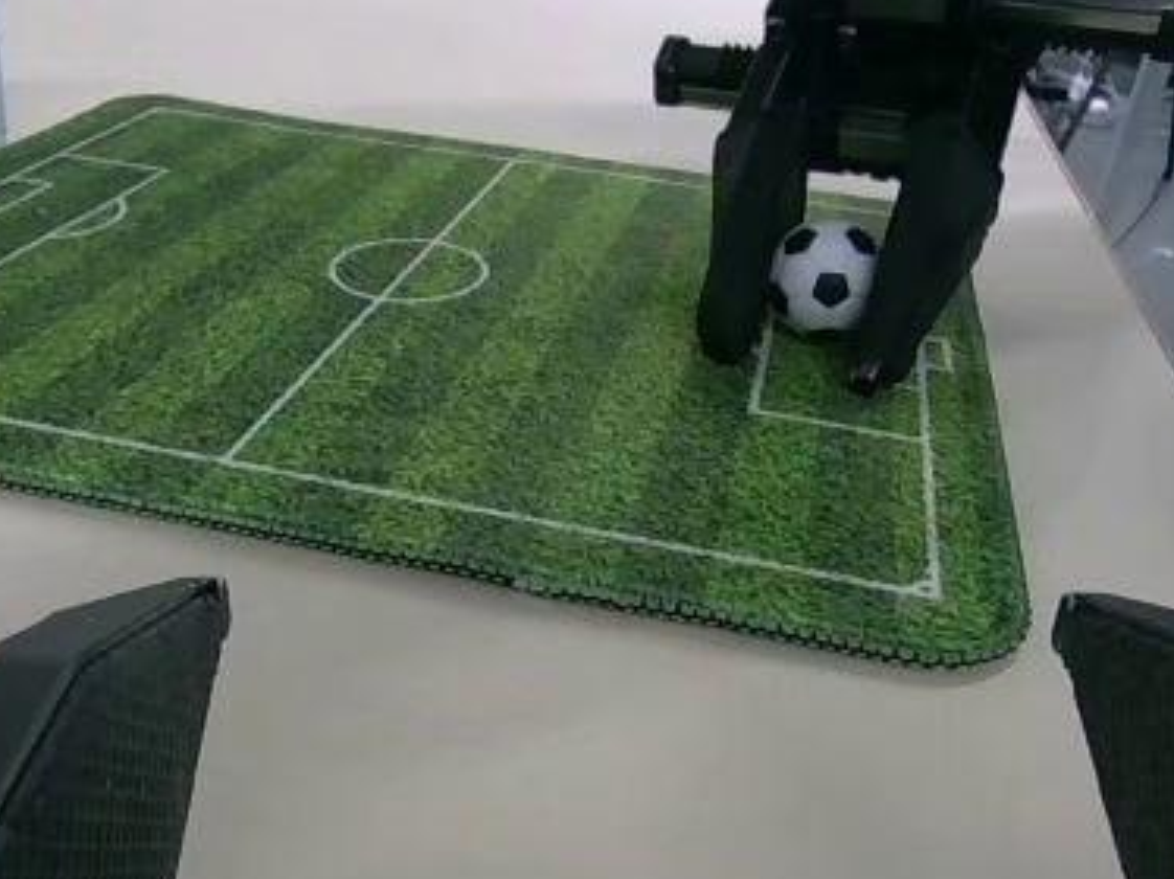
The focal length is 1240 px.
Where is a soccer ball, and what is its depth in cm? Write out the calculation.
Location: (827, 258)
Endpoints: (811, 330), (833, 222)
Size in the image = √((833 - 811)² + (330 - 222)²) = 110 px
Physical size ≈ 2.1 cm
Depth = focal length × physical size / size in the image = 1240 × 2.1 / 110 = 23.7 cm
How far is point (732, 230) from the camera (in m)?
0.23
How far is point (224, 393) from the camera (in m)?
0.20
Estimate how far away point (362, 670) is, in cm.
15.1
